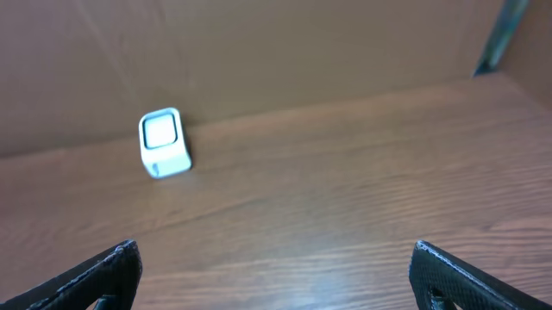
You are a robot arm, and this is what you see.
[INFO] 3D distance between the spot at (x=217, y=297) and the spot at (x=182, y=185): 9.6 inches
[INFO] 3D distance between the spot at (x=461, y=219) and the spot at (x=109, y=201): 25.8 inches
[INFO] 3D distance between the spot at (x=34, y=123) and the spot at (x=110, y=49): 12.5 inches
